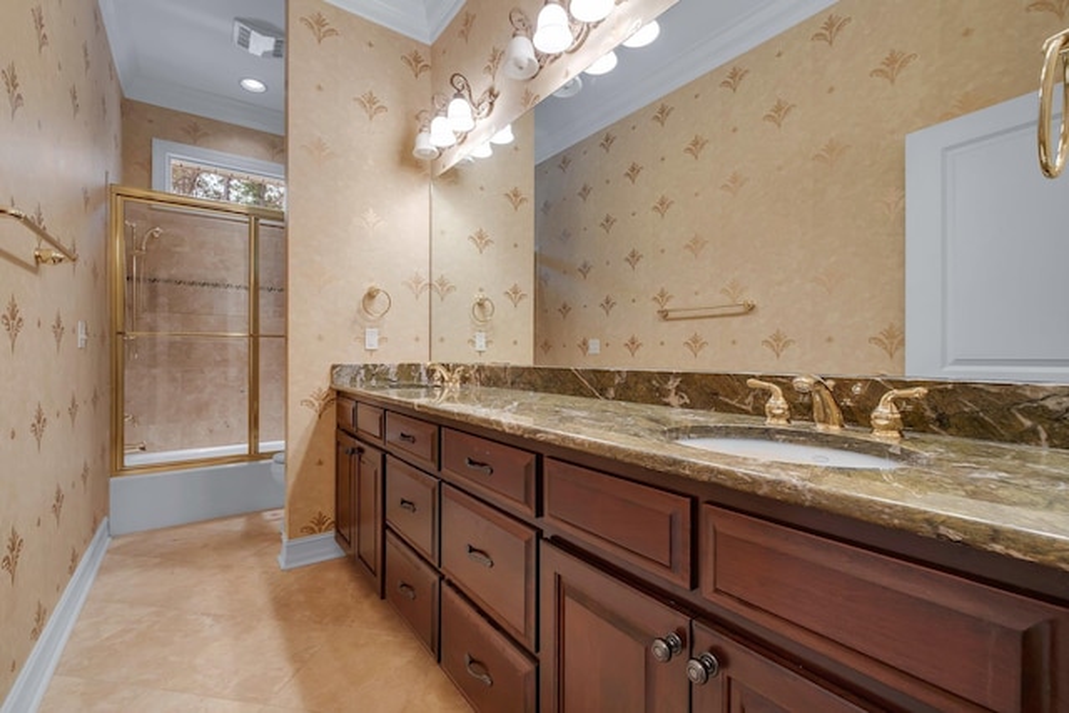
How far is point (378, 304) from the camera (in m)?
2.36
